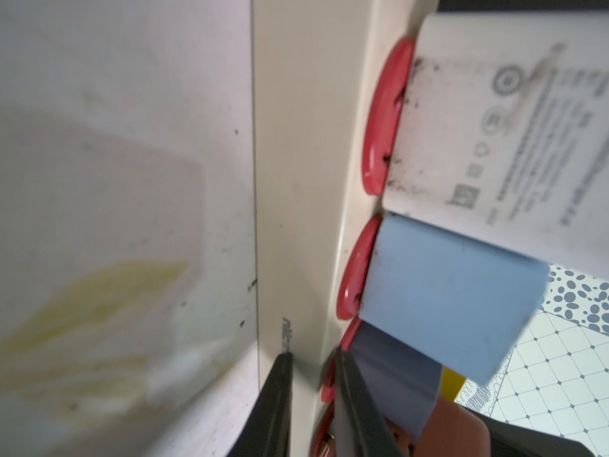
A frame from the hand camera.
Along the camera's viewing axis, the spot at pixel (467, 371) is 81 millimetres out.
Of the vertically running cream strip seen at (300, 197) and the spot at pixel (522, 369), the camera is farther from the spot at pixel (522, 369).
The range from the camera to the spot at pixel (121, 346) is 55 millimetres.
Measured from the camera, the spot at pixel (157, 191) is 50 millimetres away.
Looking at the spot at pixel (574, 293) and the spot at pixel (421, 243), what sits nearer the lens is the spot at pixel (421, 243).
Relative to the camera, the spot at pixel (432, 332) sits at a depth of 82 millimetres.
